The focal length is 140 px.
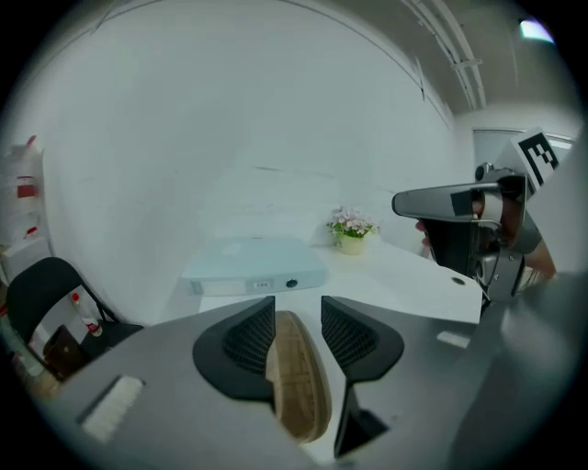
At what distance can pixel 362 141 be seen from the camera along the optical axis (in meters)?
0.547

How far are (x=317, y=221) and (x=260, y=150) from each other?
1.135 ft

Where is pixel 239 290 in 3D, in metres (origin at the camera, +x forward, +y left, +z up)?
(0.274, 0.120, -0.123)

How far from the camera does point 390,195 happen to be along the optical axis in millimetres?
711

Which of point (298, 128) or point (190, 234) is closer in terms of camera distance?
point (190, 234)

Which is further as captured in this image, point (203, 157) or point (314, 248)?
point (314, 248)

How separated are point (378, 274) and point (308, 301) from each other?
10.76 inches

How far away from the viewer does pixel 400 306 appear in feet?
0.896

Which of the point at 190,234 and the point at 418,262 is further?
the point at 418,262

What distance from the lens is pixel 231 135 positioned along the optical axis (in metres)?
0.365

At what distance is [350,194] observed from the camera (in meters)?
0.597

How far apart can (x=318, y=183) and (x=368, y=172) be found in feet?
0.995

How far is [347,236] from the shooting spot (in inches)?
21.28

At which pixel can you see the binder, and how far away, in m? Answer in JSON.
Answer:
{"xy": [254, 267], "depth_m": 0.300}

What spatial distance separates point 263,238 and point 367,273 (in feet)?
1.235

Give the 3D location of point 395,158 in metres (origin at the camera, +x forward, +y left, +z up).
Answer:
(0.659, -0.594, 0.449)

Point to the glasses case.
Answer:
[296, 390]

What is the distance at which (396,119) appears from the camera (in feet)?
1.943

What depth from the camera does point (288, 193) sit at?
0.492m
